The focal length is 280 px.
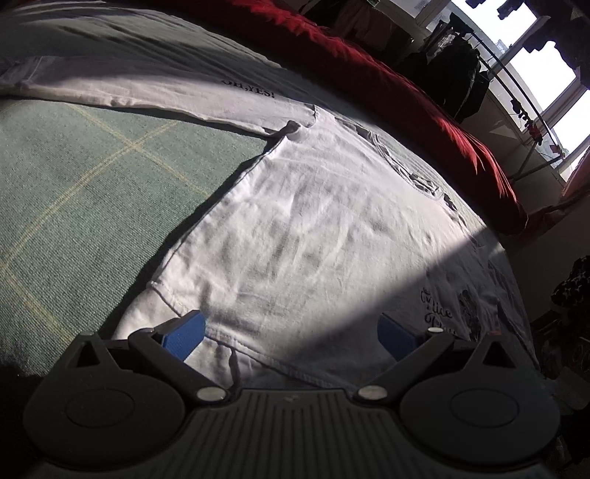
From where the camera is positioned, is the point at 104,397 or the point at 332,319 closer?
the point at 104,397

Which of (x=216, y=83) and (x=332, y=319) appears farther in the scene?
(x=216, y=83)

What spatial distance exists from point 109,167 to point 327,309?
0.201 meters

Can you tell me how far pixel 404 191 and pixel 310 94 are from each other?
271mm

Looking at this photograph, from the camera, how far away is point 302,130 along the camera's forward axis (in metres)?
0.318

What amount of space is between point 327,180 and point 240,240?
0.482ft

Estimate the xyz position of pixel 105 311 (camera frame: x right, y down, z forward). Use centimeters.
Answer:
(-10.2, 3.5, 12.3)

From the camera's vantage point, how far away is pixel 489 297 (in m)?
0.392

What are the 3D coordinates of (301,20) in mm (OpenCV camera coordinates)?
(32, -783, 699)

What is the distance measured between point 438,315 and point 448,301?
0.043 m

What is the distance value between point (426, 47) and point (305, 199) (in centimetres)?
208.8

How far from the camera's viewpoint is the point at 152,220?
17.0 centimetres

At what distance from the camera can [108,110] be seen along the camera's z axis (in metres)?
0.198

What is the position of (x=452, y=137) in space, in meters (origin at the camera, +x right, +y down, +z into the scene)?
(0.477, -0.328, 0.667)

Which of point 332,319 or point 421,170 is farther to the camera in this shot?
point 421,170

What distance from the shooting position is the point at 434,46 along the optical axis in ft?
4.556

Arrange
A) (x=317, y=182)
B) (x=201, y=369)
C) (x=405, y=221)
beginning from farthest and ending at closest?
(x=405, y=221), (x=317, y=182), (x=201, y=369)

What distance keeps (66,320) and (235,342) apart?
0.101 m

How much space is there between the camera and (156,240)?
6.42 inches

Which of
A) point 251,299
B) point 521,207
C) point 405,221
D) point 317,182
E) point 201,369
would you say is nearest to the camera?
point 201,369

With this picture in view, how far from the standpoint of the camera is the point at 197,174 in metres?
0.215

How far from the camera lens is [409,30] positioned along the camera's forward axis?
1524 millimetres

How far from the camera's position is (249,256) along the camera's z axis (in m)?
0.194
